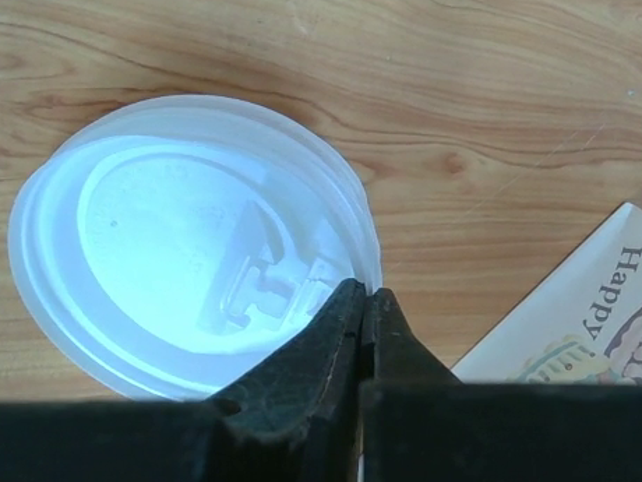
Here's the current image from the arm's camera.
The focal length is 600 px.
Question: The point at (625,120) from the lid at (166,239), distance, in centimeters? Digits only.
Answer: 18.5

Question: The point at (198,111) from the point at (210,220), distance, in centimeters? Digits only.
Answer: 3.0

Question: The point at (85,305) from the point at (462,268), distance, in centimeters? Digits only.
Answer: 13.9

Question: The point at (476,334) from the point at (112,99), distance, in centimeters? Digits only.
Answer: 17.8

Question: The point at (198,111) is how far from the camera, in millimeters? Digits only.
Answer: 154

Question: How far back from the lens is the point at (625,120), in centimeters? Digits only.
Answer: 23.3

